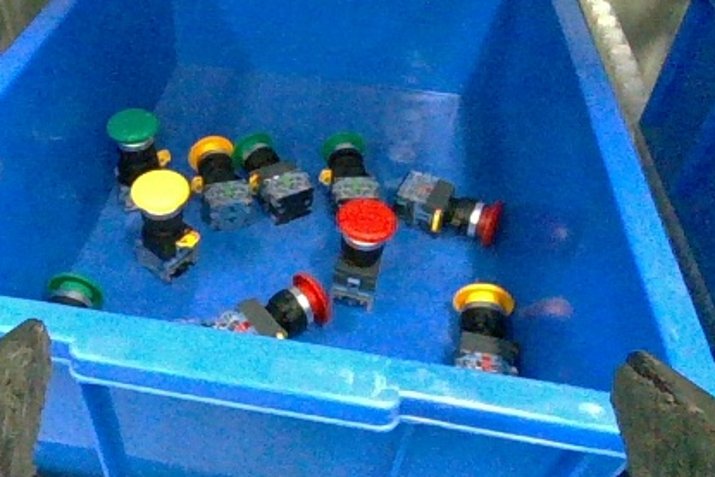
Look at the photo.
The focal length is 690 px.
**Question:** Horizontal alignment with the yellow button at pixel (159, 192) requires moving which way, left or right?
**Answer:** Left.

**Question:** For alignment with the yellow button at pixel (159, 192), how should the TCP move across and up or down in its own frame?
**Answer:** Left 8.1 centimeters; down 15.5 centimeters.

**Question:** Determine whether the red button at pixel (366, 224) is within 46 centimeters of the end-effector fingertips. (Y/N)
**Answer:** Y.

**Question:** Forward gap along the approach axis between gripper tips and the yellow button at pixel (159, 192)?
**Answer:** 32.8 centimeters.

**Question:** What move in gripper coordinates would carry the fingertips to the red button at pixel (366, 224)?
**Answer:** Right 5.6 centimeters; down 16.9 centimeters; forward 30.8 centimeters.

